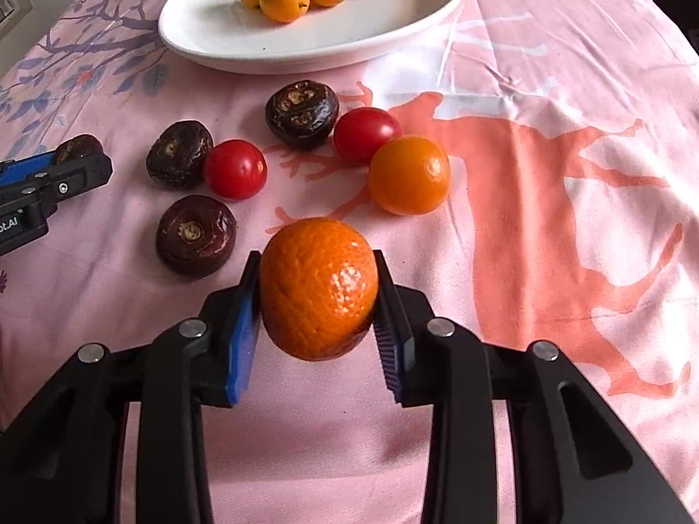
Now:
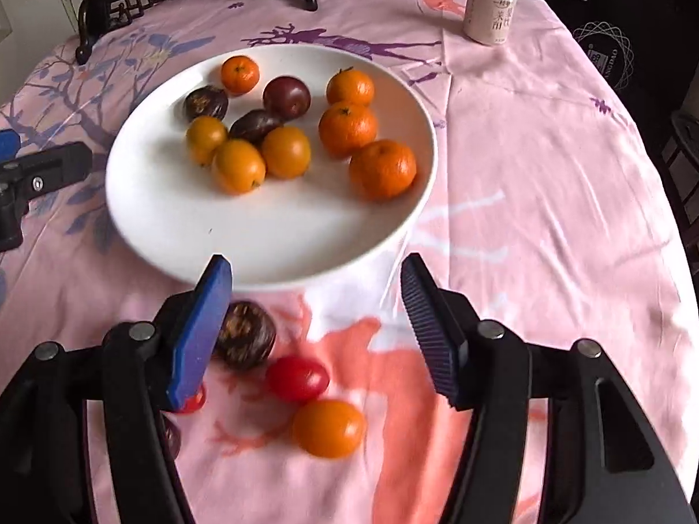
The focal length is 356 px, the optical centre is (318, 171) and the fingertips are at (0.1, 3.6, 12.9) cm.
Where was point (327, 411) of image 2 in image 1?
[405, 150]
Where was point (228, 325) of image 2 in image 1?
[289, 97]
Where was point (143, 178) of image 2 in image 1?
[193, 28]
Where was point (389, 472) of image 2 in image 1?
[484, 240]
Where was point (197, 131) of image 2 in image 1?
out of view
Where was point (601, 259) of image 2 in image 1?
[635, 63]
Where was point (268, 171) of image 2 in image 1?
[312, 0]
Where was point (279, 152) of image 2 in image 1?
out of view
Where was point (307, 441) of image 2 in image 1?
[386, 192]
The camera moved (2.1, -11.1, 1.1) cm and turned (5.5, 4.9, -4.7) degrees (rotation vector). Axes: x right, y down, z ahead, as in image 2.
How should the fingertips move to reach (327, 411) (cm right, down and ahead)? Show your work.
In image 1: (405, 150)
Lens distortion: too large to triangulate
Estimated depth ≈ 14.2 cm
Right of the camera ≈ 0.4 cm
Down from the camera ≈ 11.5 cm
From the fingertips = (right, down, depth) - fingertips = (0.4, 11.5, 14.2) - (0.1, 3.6, 12.9) = (0.3, 7.9, 1.3) cm
Between the fingers? no
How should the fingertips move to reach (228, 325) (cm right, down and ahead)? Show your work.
In image 1: (289, 97)
Lens distortion: too large to triangulate
Estimated depth ≈ 18.3 cm
Right of the camera ≈ -5.1 cm
Down from the camera ≈ 8.7 cm
From the fingertips = (right, down, depth) - fingertips = (-5.1, 8.7, 18.3) - (0.1, 3.6, 12.9) = (-5.2, 5.1, 5.4) cm
Between the fingers? no
